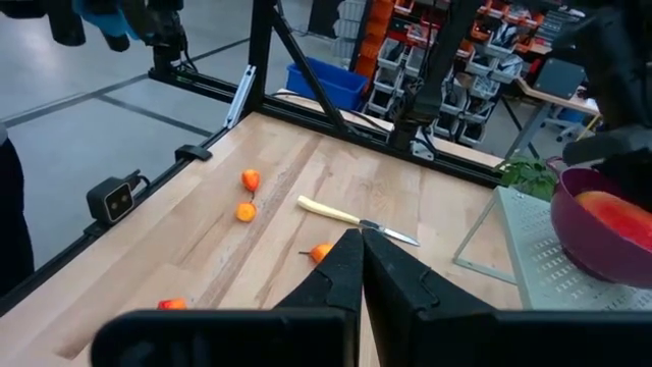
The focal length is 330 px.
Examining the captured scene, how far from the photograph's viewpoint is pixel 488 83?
6.867 feet

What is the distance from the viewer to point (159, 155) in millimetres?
1904

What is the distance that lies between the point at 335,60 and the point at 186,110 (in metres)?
1.287

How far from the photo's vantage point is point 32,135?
5.880 ft

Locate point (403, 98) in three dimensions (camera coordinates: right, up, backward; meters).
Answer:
(0.166, 0.189, -0.710)

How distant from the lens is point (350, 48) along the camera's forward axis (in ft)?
8.823

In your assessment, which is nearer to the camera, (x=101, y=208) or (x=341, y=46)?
(x=101, y=208)

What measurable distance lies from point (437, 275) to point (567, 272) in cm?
35.4

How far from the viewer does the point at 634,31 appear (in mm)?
312

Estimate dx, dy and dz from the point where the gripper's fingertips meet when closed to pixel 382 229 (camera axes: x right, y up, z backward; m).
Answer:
(0.082, -0.055, -0.443)

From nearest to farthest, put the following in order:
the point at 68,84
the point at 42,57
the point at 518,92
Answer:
the point at 518,92, the point at 68,84, the point at 42,57

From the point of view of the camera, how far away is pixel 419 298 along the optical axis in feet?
0.202

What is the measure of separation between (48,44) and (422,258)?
3552mm

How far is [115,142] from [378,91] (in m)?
1.698

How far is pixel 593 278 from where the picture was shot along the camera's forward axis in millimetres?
337

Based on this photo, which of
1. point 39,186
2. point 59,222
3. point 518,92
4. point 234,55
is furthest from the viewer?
point 234,55

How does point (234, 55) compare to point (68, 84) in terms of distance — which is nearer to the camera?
point (68, 84)

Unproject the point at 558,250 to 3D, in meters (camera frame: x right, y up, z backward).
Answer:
(0.258, -0.071, -0.363)

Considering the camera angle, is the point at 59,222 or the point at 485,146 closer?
the point at 59,222

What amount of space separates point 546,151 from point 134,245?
3784 millimetres

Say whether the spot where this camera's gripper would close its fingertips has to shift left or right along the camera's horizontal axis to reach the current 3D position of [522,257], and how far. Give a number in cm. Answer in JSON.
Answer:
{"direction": "right", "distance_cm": 19.2}

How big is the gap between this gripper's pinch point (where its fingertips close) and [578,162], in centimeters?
30.8

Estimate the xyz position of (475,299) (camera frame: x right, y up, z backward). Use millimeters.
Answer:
(28, -21, -61)

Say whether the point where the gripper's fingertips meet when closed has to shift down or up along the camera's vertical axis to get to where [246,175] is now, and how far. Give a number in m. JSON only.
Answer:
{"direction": "up", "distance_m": 0.036}

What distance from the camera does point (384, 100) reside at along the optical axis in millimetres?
2353

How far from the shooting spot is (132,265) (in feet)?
1.321

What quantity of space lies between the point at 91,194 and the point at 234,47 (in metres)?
3.597
